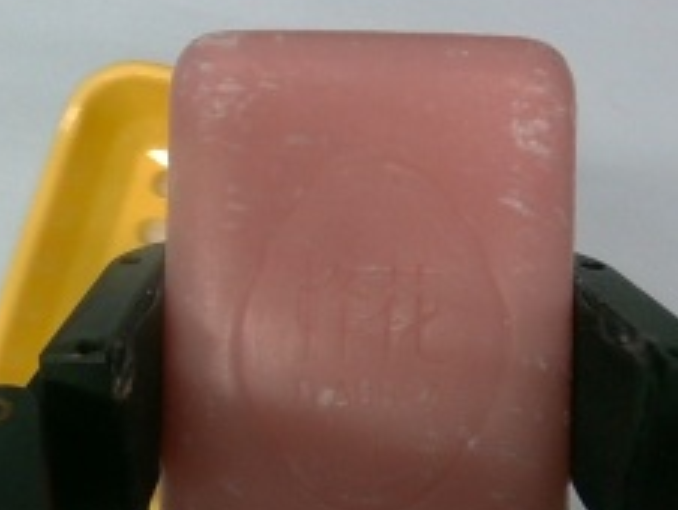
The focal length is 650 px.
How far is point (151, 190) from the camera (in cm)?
21.6
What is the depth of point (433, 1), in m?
0.245
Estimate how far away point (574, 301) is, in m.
0.077
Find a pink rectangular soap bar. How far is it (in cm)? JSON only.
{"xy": [373, 148], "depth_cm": 7.3}
